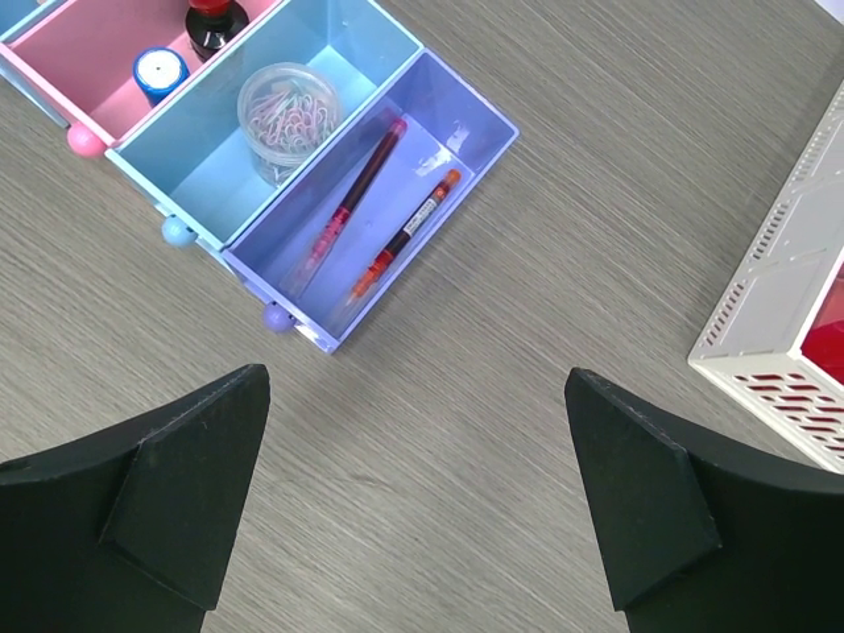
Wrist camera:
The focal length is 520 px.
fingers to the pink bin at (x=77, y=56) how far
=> 28.8 centimeters
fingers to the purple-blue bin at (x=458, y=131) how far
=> 23.7 centimeters
